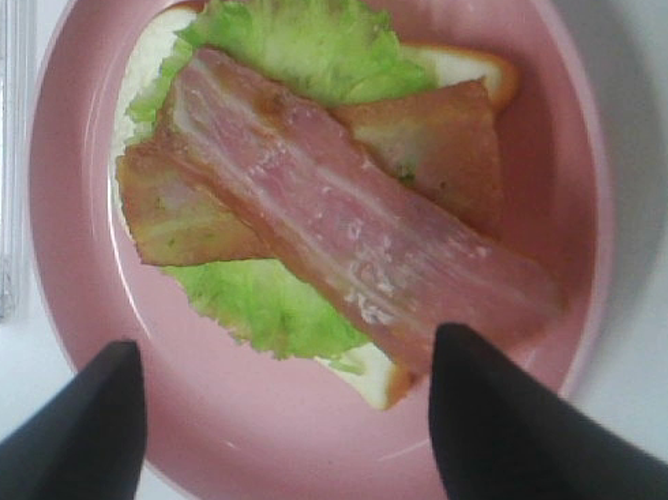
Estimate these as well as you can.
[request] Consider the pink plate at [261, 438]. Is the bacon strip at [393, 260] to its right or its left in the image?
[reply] Right
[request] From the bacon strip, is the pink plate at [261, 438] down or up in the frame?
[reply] Down
